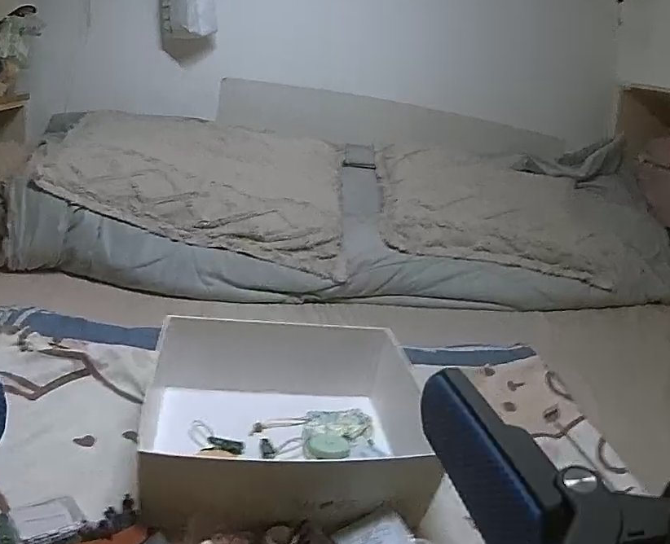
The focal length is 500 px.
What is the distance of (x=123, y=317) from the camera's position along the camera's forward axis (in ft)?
2.72

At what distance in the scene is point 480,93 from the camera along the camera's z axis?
4.760ft

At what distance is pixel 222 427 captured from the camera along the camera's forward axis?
2.002 ft

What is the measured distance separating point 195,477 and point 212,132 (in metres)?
0.98

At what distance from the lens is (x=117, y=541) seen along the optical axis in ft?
1.22

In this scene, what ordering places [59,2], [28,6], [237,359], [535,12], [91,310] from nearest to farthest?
[237,359]
[91,310]
[28,6]
[59,2]
[535,12]

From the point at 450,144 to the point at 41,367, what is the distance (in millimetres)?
1265

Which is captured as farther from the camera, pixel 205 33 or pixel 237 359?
pixel 205 33

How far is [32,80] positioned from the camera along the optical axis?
45.20 inches

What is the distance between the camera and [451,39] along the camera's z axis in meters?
1.37

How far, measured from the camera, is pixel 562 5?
4.581 ft

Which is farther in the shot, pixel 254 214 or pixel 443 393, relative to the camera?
pixel 254 214

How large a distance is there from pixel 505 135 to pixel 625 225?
0.48m

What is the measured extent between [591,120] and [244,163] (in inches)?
49.41

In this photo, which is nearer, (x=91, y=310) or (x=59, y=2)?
(x=91, y=310)

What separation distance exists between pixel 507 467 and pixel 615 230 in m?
1.50

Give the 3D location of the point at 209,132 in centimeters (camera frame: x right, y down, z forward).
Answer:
(-31.0, -35.3, 120.0)

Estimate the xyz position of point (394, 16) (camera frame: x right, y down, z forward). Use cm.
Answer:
(20.6, -71.9, 131.0)

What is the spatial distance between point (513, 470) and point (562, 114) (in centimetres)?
173.5

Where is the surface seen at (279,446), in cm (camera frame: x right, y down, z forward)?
(-6.1, 21.6, 59.3)

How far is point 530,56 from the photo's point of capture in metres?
1.44

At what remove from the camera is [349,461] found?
0.44 m

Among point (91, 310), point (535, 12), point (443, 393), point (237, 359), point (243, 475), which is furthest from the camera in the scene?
point (535, 12)
